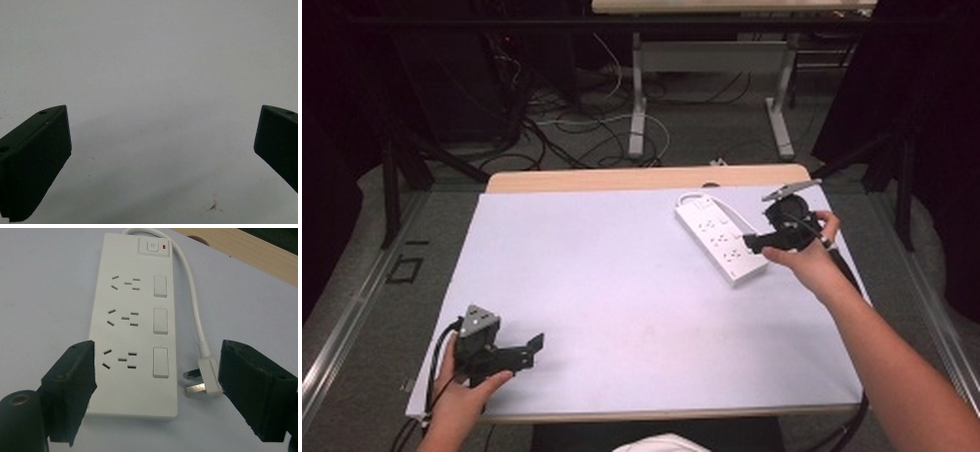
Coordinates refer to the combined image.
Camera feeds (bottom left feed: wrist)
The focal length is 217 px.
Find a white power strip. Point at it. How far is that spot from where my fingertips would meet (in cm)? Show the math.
Where the fingertips would meet: pixel (154, 354), depth ~ 11.2 cm
White power strip: pixel (135, 327), depth ~ 21.3 cm
Forward = object depth - fingertip depth = 21.3 - 11.2 = 10.1 cm
Right of the fingertips ~ -1.1 cm
Down from the fingertips ~ -2.0 cm
Straight-line distance = sqrt(forward**2 + right**2 + down**2) = sqrt(10.1**2 + (-1.1)**2 + (-2.0)**2) = 10.4 cm
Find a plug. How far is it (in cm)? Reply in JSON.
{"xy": [210, 377], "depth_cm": 19.1}
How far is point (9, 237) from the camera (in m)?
0.279
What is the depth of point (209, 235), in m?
0.340
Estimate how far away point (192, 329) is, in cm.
24.6
